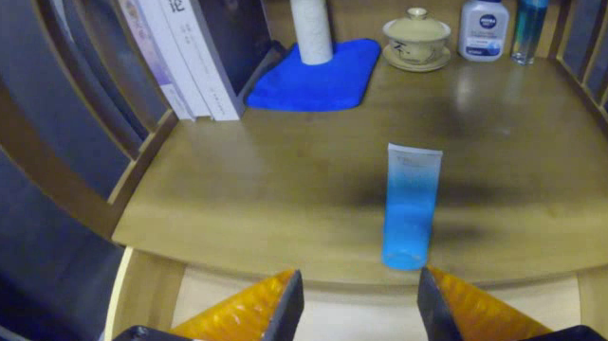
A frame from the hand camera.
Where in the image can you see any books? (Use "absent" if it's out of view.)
[195, 21]
